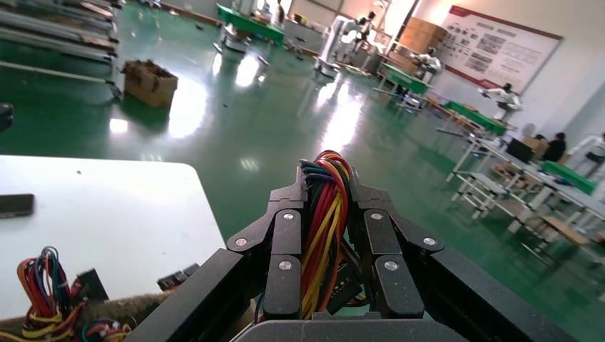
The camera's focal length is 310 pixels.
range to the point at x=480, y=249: 324 cm
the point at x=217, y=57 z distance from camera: 509 cm
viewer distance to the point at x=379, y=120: 585 cm
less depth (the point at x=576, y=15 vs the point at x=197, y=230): The point at x=197, y=230
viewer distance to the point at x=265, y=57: 633 cm
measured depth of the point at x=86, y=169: 95 cm
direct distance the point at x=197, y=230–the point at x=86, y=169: 40 cm
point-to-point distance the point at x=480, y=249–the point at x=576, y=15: 553 cm
